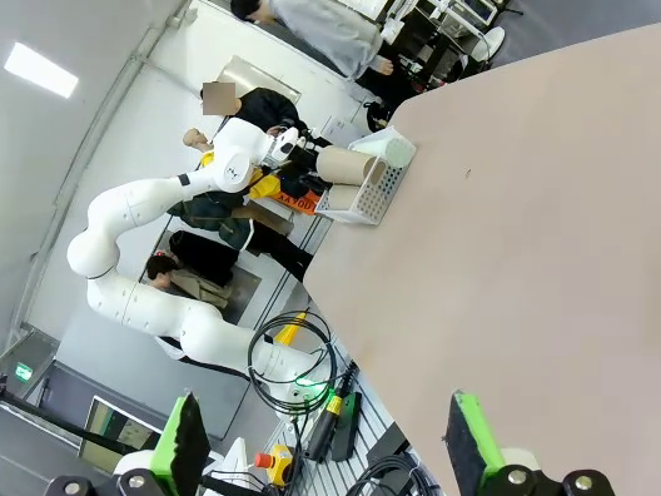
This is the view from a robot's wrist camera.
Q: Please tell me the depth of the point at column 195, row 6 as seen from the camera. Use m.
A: approximately 3.795 meters
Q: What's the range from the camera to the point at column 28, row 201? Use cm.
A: approximately 307.4 centimeters
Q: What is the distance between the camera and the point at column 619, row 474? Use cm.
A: approximately 25.3 centimeters
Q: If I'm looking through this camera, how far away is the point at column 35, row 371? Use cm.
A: approximately 377.2 centimeters
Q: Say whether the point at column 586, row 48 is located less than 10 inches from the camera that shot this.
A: no
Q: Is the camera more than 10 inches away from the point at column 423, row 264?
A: yes
